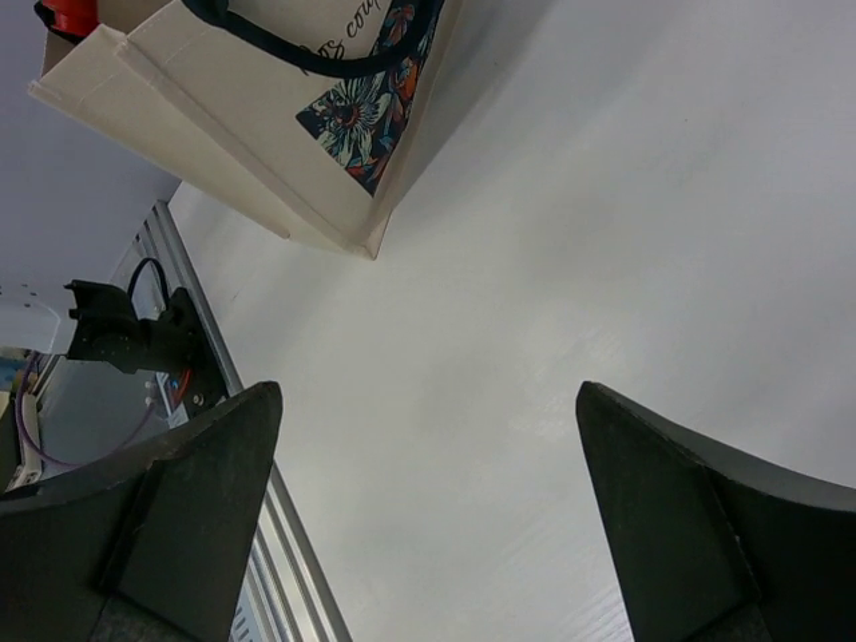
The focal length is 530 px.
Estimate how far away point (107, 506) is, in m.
0.07
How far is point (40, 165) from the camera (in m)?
0.71
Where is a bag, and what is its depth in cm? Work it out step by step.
Location: (292, 133)
Edges: (92, 32), (414, 131)
Size in the image = sqrt((414 - 92)^2 + (131 - 32)^2) = 337 px
True size: about 26.5 cm
Distance = focal length * true size / size in the image = 530 * 26.5 / 337 = 41.7 cm
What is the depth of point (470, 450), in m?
0.40
